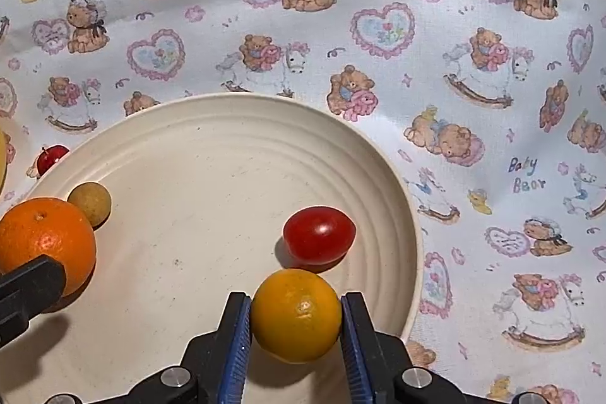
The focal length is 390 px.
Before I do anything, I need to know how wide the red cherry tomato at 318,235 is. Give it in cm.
Approx. 2.7 centimeters
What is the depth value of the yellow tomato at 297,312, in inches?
Approx. 4.2 inches
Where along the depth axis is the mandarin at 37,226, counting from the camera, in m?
Approx. 0.137 meters
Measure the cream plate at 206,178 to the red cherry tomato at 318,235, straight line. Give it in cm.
Approx. 7.6 centimeters
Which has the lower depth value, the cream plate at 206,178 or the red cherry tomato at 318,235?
The red cherry tomato
